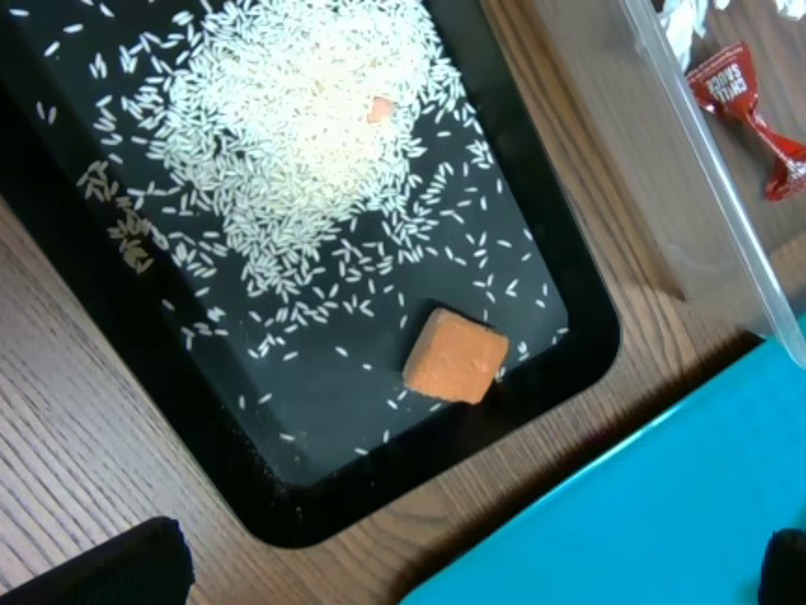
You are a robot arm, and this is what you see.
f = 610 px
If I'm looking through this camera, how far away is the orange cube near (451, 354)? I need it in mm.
273 mm
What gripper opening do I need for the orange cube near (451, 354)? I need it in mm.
41 mm
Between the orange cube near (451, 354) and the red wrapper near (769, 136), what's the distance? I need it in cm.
18.7 cm
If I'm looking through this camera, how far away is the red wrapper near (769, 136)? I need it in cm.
29.2 cm
